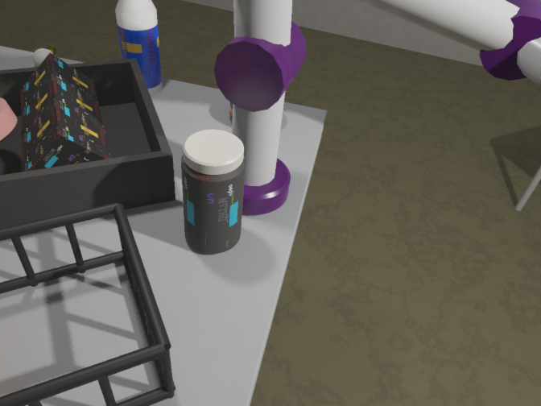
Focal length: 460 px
Comparing the spot at pixel 457,272 with the jar near 212,190, the object at greater depth is the spot at pixel 457,272.
Of the spot at pixel 30,88 and the box near 60,118, the one farther from the camera is the spot at pixel 30,88.
In camera coordinates, the spot at pixel 105,100 has a depth of 748 mm.
The segment joining the jar near 212,190 and the spot at pixel 130,358 has a length of 186 mm.
Out of the spot at pixel 406,100 and the spot at pixel 485,55, the one further from the camera is the spot at pixel 406,100.
In the comparison between the spot at pixel 130,358 and the spot at pixel 274,96, the closer to the camera is the spot at pixel 130,358.
In the real scene, the box near 60,118 and the spot at pixel 30,88 are separated by 145 mm, point to point.
